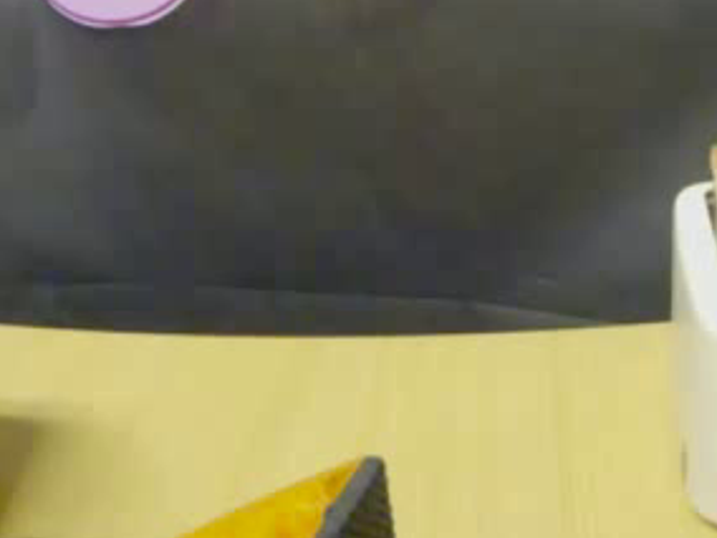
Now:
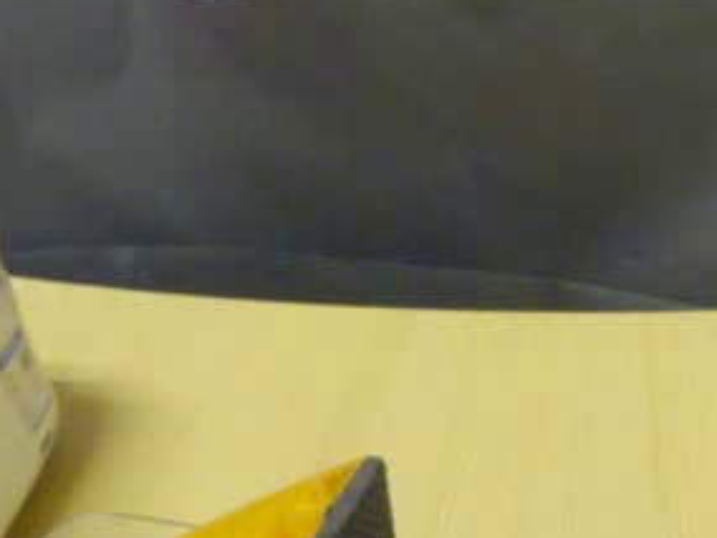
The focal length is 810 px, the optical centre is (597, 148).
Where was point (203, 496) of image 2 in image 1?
[138, 522]
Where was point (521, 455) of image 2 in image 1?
[429, 476]
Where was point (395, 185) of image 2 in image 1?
[300, 214]
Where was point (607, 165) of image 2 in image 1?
[506, 186]
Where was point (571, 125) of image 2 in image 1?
[468, 147]
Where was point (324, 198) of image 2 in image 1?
[232, 229]
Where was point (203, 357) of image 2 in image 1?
[120, 391]
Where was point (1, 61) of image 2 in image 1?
out of view
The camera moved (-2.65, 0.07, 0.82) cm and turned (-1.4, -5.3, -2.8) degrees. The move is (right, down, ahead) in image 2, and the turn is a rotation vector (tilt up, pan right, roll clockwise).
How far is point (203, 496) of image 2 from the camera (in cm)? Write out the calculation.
In image 1: (138, 522)
Lens distortion: too large to triangulate
Estimated depth ≈ 42.5 cm
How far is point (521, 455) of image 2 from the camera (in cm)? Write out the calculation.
In image 1: (429, 476)
Lens distortion: too large to triangulate
Estimated depth ≈ 48.3 cm
